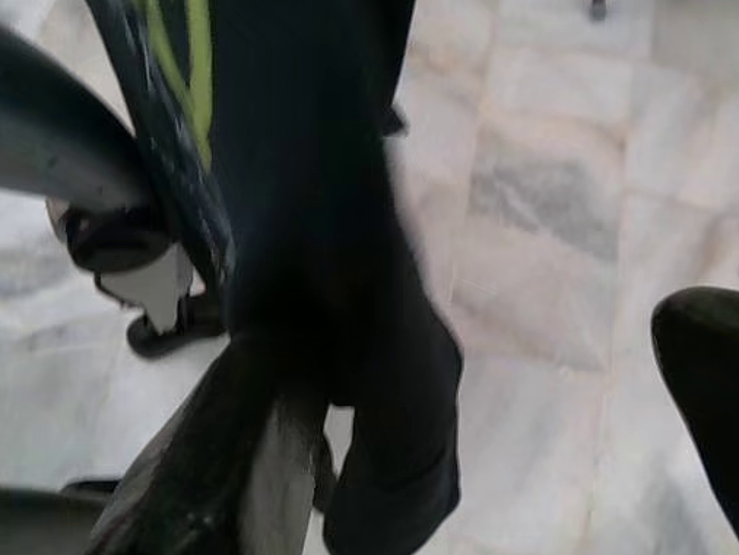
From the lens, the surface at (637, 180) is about 92.3 cm away.
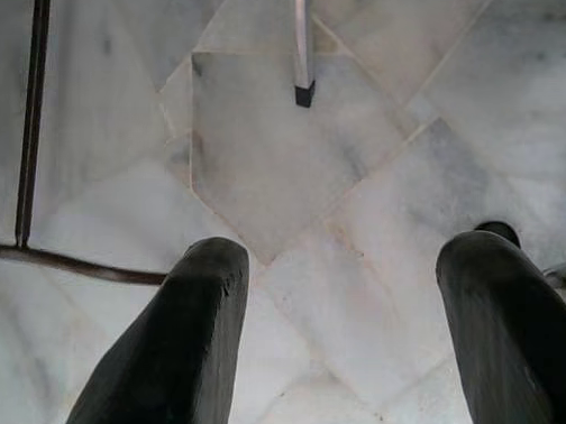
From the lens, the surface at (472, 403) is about 8.9 cm away.
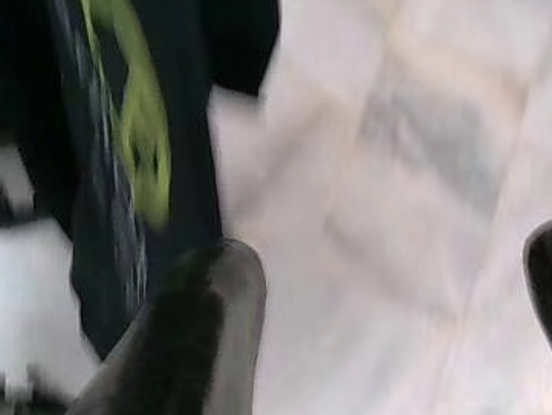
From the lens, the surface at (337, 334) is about 83.1 cm away.
